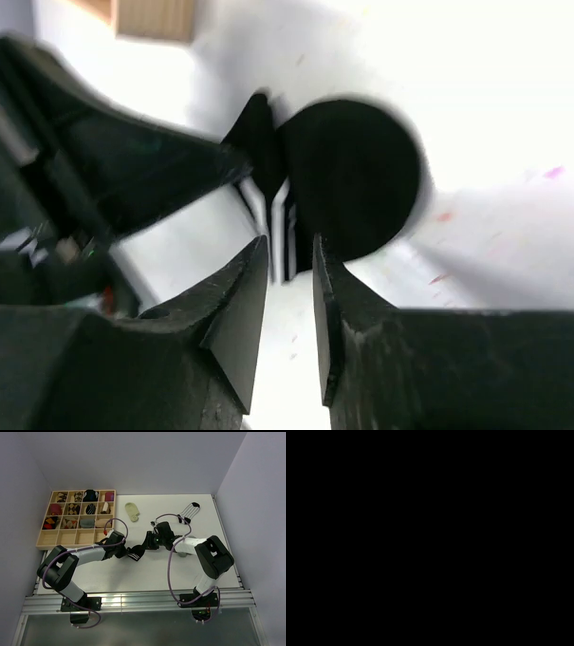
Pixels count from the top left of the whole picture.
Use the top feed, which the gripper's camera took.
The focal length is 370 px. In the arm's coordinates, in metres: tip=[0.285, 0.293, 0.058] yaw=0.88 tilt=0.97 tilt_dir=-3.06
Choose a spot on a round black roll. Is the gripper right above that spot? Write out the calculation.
Round black roll: pixel (351, 177)
Going straight down, the gripper lands at: (354, 224)
Offset right in the picture ≈ -0.002 m
Offset up in the picture ≈ 0.022 m
Picture right, in the arm's axes = (cos(yaw), sin(yaw)) = (cos(0.88), sin(0.88)) = (0.637, 0.771)
Picture up, in the arm's axes = (-sin(yaw), cos(yaw)) = (-0.771, 0.637)
Move = offset right × picture right + offset up × picture up = -0.002 × (0.637, 0.771) + 0.022 × (-0.771, 0.637) = (-0.018, 0.012) m
Target = tip + move = (0.285, 0.293) + (-0.018, 0.012) = (0.267, 0.305) m
Distance to move = √((-0.018)² + 0.012²) = 0.022 m
Lined up (within 0.02 m)? 0.022 ≥ 0.02, so no
